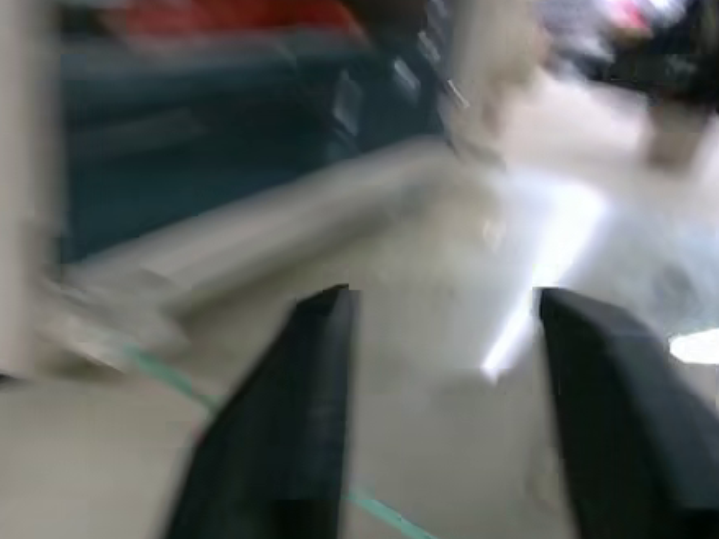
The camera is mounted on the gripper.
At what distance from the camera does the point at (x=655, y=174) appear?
463 mm
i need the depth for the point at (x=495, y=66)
360 mm
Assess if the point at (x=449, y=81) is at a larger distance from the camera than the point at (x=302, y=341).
Yes
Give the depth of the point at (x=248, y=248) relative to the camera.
221 mm
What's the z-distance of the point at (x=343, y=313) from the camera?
88 mm
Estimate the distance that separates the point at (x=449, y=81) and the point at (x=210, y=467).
332 mm
